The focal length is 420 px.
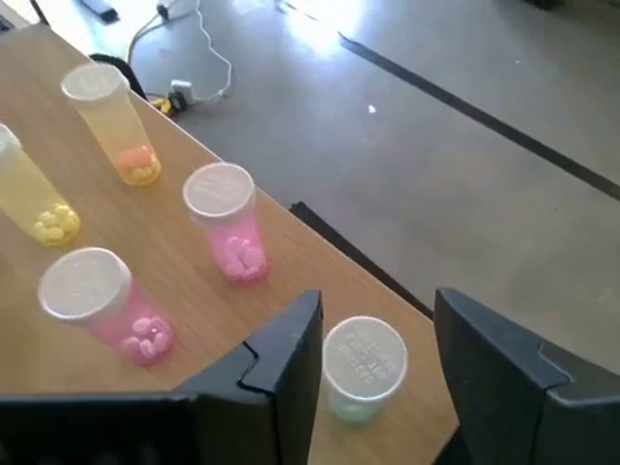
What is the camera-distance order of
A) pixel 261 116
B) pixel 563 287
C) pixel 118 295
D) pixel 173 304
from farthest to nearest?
1. pixel 261 116
2. pixel 563 287
3. pixel 173 304
4. pixel 118 295

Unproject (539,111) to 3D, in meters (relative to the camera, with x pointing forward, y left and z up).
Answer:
(1.713, -0.989, 0.521)

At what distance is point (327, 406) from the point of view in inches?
6.70

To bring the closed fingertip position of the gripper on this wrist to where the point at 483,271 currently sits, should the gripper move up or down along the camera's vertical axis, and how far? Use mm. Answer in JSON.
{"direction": "down", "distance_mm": 108}

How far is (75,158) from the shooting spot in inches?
9.95

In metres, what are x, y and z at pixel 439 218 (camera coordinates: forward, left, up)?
(1.408, -0.450, 0.047)

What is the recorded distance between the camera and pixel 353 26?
202.6 centimetres

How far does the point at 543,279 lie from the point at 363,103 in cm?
97.3

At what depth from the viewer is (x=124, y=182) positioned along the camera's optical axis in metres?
0.24

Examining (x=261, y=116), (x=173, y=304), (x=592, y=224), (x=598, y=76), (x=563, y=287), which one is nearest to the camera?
(x=173, y=304)

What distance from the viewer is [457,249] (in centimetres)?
134.3

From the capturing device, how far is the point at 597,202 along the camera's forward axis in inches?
57.30

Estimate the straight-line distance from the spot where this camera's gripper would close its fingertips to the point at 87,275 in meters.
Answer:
0.10

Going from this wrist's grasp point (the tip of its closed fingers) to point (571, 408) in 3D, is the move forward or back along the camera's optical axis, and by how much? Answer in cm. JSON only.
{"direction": "back", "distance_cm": 5.7}

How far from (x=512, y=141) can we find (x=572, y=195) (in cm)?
31.7

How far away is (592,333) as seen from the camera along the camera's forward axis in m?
1.19

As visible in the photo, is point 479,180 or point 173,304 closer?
point 173,304

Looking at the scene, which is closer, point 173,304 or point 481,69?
point 173,304

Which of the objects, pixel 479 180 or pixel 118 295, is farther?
pixel 479 180

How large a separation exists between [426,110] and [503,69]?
1.664 ft

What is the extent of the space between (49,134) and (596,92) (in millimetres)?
2191

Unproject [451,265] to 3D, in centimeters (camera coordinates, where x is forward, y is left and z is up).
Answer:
(131.0, -45.7, -10.6)

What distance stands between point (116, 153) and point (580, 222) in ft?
5.21

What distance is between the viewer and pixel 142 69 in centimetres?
187.8

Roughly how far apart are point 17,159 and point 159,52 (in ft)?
6.53

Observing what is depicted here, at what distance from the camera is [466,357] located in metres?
0.08

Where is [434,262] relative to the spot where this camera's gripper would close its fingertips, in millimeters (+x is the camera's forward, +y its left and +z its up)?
(1208, -383, -79)
